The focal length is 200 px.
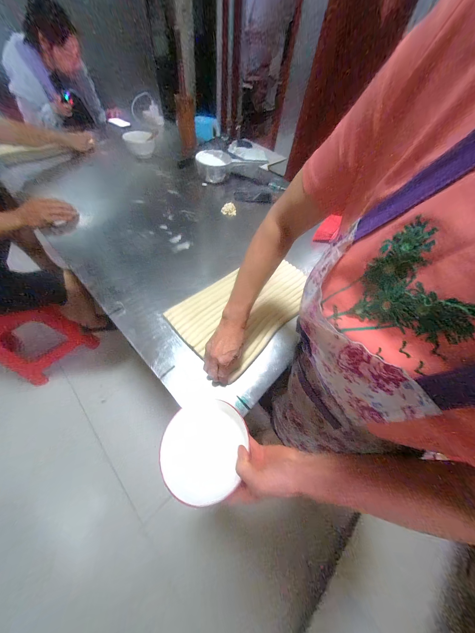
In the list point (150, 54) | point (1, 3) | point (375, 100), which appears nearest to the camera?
point (375, 100)

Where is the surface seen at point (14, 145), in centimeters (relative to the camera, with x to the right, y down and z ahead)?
(-103.3, -79.4, 92.4)

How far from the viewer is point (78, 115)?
1.309 m

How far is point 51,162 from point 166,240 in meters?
0.947

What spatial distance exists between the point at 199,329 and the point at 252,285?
200 mm

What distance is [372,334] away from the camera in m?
0.199

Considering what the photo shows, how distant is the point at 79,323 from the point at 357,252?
50.49 inches

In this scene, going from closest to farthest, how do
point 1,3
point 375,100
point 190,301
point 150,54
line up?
1. point 375,100
2. point 190,301
3. point 150,54
4. point 1,3

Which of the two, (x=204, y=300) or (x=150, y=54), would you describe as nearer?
(x=204, y=300)

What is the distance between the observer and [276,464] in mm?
283

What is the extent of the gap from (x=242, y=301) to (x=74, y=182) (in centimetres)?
138.3

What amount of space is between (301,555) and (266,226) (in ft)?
4.874

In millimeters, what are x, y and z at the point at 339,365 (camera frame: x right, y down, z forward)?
(111, 53, 218)

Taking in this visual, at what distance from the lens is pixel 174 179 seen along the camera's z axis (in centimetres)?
91.4

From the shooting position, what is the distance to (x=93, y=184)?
45.12 inches

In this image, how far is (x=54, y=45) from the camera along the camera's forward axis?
1.118m

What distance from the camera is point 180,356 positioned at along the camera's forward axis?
486 millimetres

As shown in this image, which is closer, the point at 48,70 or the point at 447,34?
the point at 447,34

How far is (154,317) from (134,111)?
65.01 inches

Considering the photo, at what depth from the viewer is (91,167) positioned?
1.109m

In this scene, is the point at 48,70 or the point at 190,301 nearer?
the point at 190,301

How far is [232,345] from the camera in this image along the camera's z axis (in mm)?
393

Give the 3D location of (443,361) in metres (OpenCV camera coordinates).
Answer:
(0.158, 0.034, 0.153)
